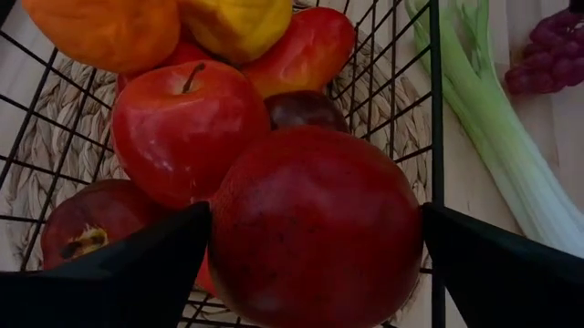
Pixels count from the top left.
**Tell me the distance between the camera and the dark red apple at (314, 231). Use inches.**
3.4in

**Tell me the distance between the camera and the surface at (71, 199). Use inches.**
6.2in

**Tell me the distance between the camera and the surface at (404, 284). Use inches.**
3.8in

